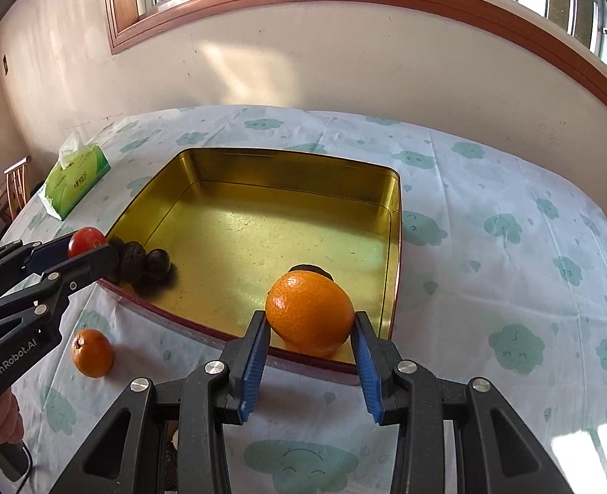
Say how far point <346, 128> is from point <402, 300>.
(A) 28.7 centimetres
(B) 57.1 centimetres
(A)
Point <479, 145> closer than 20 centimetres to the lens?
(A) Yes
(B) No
(B)
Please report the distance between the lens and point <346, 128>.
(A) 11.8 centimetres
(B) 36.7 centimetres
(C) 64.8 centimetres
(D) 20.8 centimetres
(B)
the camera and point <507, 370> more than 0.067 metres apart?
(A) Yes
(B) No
(A)
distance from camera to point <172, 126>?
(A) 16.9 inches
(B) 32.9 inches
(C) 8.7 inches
(A)
